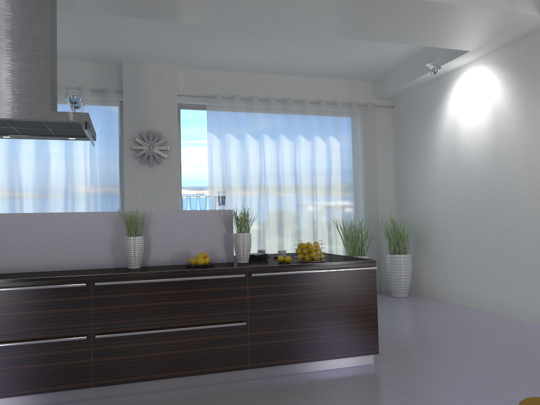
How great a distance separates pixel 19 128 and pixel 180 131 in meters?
3.15

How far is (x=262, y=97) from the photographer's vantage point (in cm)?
726

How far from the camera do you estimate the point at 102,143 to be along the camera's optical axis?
257 inches

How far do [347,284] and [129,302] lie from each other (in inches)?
66.1

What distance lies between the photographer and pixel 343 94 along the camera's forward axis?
7703 mm

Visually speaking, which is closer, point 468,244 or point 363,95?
point 468,244

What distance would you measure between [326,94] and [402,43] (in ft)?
7.61

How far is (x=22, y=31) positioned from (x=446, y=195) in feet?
17.9

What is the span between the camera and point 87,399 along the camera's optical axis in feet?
10.5

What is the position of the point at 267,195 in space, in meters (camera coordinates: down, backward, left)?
(-0.10, -7.19, 0.04)

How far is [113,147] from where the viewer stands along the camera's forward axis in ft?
21.4

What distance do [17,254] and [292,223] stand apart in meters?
4.36

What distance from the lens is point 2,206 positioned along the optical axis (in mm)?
6106

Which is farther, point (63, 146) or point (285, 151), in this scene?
point (285, 151)

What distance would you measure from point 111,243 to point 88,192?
300 cm

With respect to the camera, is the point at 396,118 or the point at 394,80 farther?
the point at 396,118

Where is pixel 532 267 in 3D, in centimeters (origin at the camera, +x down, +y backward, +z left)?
(72, -520, -292)

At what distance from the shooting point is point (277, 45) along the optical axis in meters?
6.14

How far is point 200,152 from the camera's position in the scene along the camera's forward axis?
23.3 ft

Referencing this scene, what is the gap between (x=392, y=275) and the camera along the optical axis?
7060 millimetres

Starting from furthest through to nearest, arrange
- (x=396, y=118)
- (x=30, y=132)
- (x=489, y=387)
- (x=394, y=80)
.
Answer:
(x=396, y=118) > (x=394, y=80) > (x=30, y=132) > (x=489, y=387)

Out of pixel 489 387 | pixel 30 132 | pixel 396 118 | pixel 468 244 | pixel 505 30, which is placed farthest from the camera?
pixel 396 118

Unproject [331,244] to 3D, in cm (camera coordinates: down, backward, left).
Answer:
(67, -745, -99)
